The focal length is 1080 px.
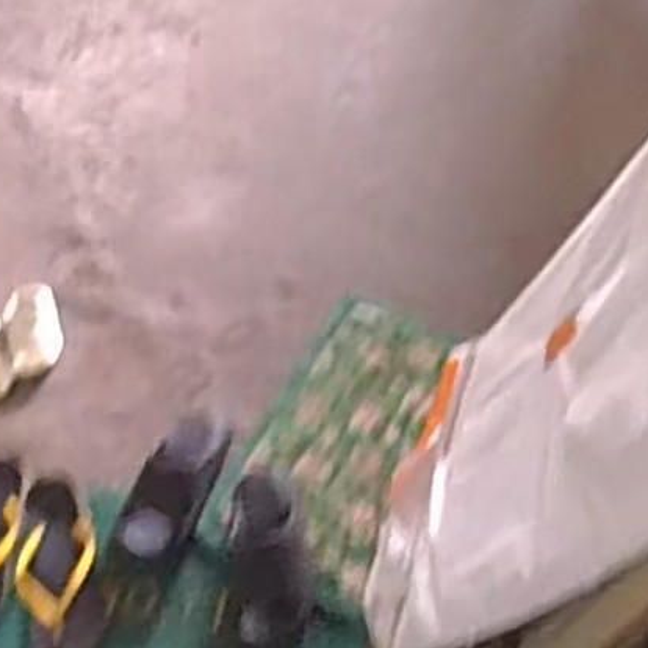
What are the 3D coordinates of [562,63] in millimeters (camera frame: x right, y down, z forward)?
(472, -515, 2144)

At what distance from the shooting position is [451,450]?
154.9cm

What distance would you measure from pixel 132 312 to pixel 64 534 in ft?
1.514

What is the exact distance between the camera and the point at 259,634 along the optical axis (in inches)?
55.99

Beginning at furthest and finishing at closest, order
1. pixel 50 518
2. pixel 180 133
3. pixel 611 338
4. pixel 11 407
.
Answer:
pixel 180 133 > pixel 11 407 > pixel 50 518 > pixel 611 338

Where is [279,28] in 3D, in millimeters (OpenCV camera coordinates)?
(-94, -624, 2304)

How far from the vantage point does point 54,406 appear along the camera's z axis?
175.9 centimetres

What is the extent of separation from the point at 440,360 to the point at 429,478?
250 millimetres

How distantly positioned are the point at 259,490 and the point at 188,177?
2.617 feet

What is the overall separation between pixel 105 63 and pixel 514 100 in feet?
2.801

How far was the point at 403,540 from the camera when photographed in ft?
4.908

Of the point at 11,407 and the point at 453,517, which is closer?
the point at 453,517

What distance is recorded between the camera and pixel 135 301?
1.885m

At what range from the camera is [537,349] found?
4.614ft

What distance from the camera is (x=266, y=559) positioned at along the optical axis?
147.0 centimetres

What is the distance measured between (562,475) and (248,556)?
50.6 cm

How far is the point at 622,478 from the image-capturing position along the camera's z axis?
3.398 feet

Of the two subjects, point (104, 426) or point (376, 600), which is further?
point (104, 426)

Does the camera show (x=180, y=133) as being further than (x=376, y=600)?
Yes

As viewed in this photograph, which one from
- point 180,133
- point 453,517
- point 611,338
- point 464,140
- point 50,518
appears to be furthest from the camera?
point 180,133

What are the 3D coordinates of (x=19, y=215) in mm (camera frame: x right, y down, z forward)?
(-560, -199, 1995)

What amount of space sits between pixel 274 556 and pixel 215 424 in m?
0.293

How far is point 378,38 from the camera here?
2.234 metres
